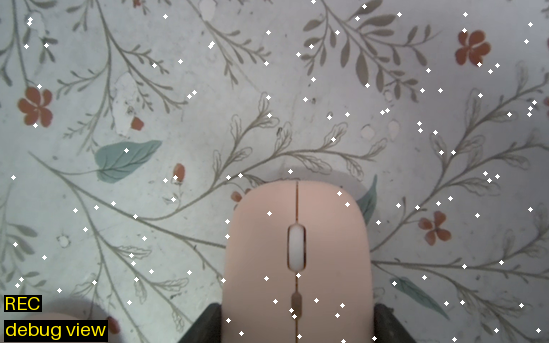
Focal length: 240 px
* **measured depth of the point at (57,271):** 0.121 metres
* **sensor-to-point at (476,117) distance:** 0.103 metres
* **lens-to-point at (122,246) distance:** 0.118 metres
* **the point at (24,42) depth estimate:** 0.133 metres
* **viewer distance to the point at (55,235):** 0.123 metres
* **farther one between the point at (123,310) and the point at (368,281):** the point at (123,310)
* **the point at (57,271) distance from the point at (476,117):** 0.207 metres
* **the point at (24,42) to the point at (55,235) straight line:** 0.090 metres
